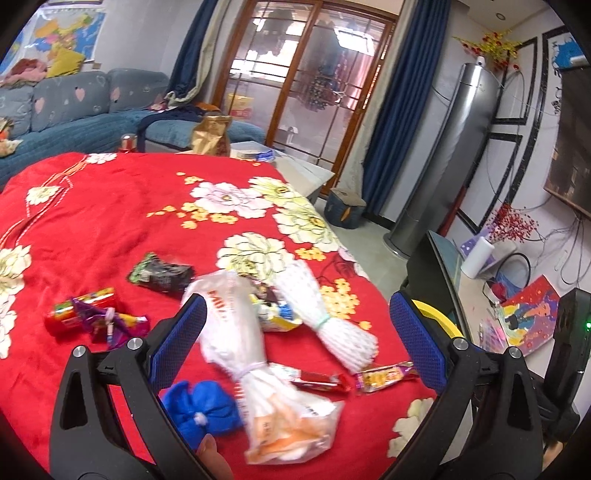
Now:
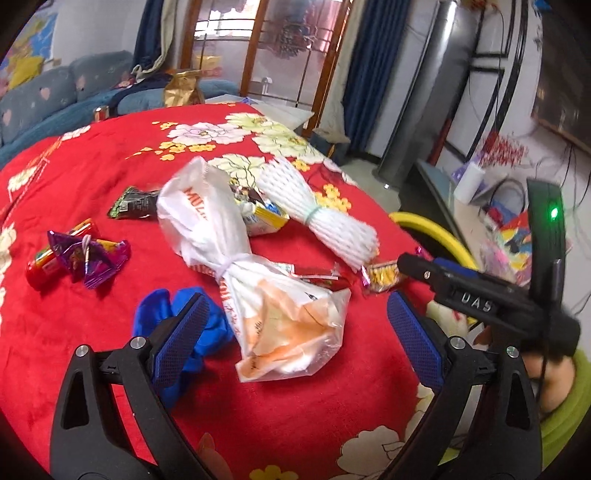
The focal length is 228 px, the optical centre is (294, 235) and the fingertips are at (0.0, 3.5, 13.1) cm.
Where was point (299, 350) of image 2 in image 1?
[296, 445]
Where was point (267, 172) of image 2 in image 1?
[286, 276]
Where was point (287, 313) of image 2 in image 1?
[290, 422]
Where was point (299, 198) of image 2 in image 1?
[312, 308]
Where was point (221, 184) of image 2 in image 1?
[244, 295]
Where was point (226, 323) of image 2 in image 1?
[238, 414]
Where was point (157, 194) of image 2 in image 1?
[179, 275]
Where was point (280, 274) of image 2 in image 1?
[288, 387]
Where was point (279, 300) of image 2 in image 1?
[285, 413]
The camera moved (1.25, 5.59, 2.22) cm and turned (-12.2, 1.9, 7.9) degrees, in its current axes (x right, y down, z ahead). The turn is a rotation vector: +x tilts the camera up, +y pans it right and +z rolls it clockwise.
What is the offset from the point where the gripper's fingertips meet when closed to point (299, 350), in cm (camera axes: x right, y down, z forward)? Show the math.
Match in image 1: (296, 445)
Lens distortion: too large to triangulate
Depth ≈ 11.1 cm
Right of the camera ≈ 0.3 cm
Down from the camera ≈ 6.2 cm
From the fingertips = (right, down, depth) - fingertips = (0.3, 6.2, 11.1) - (0.0, 3.5, 13.1) = (0.3, 2.7, -2.0) cm
Between the fingers? no
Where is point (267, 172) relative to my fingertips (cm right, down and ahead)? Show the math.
Match in image 1: (286, 276)
Lens distortion: small
With the camera's turn undone = (286, 276) rotated by (12.2, -1.9, -7.9) degrees = (281, 228)
Disparity in y = 228 - 172 = 56 px
Pixels from centre = 228 - 235 = -7 px
Depth = (focal length * move down - pixels from centre * move ahead) / disparity = (228 * 5.59 - (-7) * 2.22) / 56 = (1274.52 - (-15.54)) / 56 = 1290.06 / 56 = 23.0 cm
Right of the camera ≈ -2.9 cm
Down from the camera ≈ -6.5 cm
From the fingertips = (right, down, depth) - fingertips = (-2.9, -6.5, 23.0) - (0.0, 3.5, 13.1) = (-2.9, -10.0, 9.9) cm
Between the fingers? no
